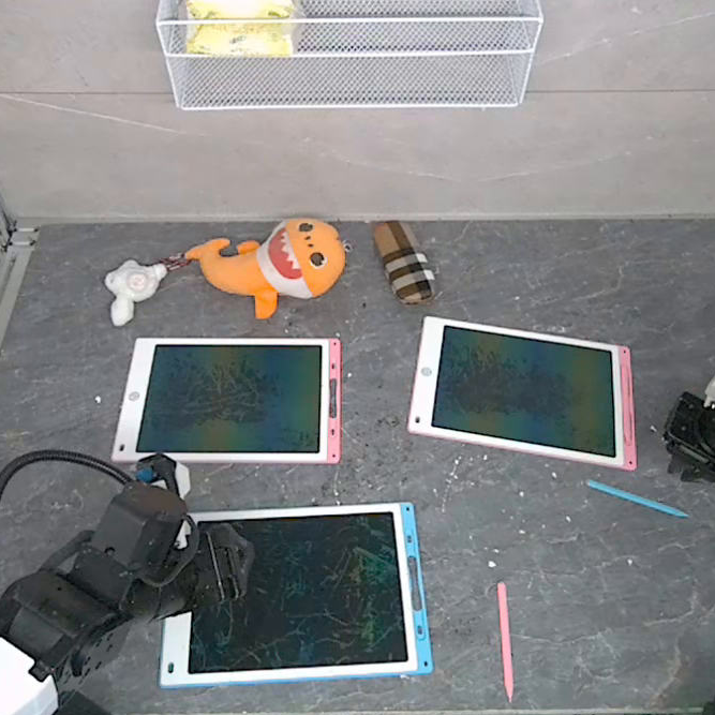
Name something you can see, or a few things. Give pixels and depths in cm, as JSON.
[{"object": "orange shark plush toy", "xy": [302, 258], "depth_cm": 107.3}, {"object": "white wire mesh basket", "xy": [277, 33], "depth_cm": 88.1}, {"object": "yellow white cloth in basket", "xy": [234, 18], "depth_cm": 88.6}, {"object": "white small plush toy", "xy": [130, 282], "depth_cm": 109.9}, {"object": "long pink stylus", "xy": [508, 641], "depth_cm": 83.4}]
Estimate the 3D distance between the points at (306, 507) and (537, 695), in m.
0.317
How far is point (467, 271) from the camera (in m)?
1.167
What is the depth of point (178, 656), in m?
0.825
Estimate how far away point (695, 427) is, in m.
0.829
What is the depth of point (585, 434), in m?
0.991
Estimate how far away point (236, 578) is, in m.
0.723
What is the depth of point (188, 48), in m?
0.885
